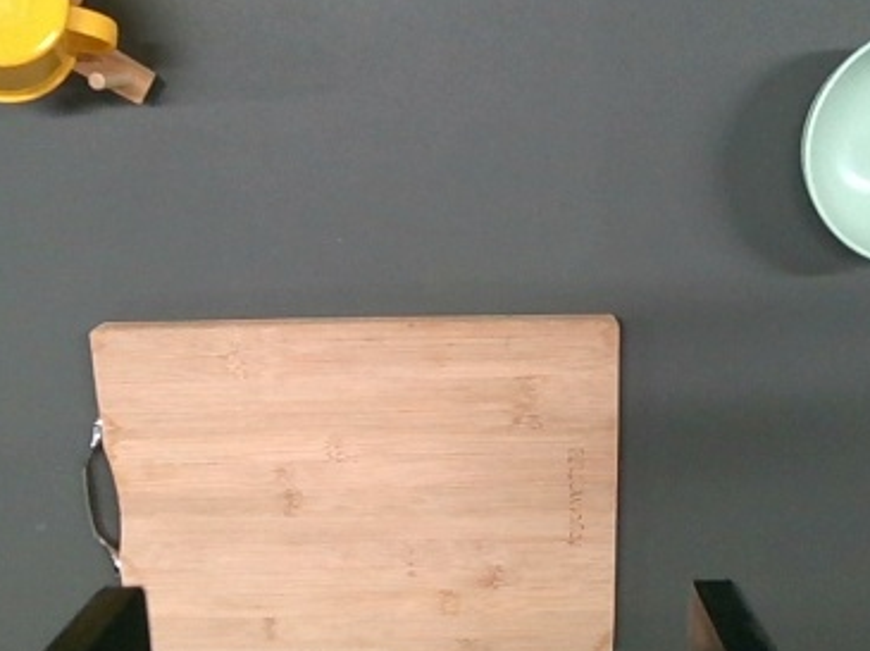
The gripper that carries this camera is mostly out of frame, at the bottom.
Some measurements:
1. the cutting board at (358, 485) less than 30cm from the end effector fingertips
no
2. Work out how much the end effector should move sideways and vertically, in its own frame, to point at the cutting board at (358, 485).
left by 6.9cm, then down by 9.8cm
